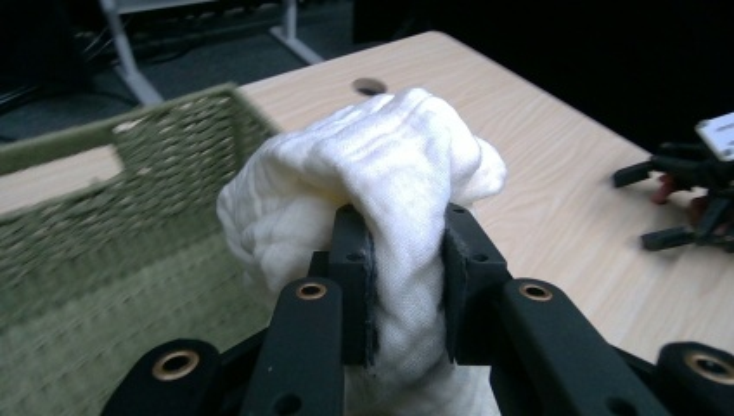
Which of point (663, 219) and point (146, 319) is the camera farther from?
point (663, 219)

Identify the one closer to the camera: point (80, 224) or point (279, 247).
point (279, 247)

Who's farther from the camera here, point (85, 338) or the cloth at pixel (381, 182)?
point (85, 338)

From where the camera is, is point (258, 52) the more distant one compared to point (281, 359)?
yes

In three-dimensional space, how far apart are point (663, 219) and point (146, 319)? Measure in mm. Digits only.
552

In the actual world, point (80, 224) is how far from the cloth at pixel (381, 182)? Measure in mm. Digits only.
289

how far between point (85, 338) and point (279, 247)
Measure in mm. Digits only.
237

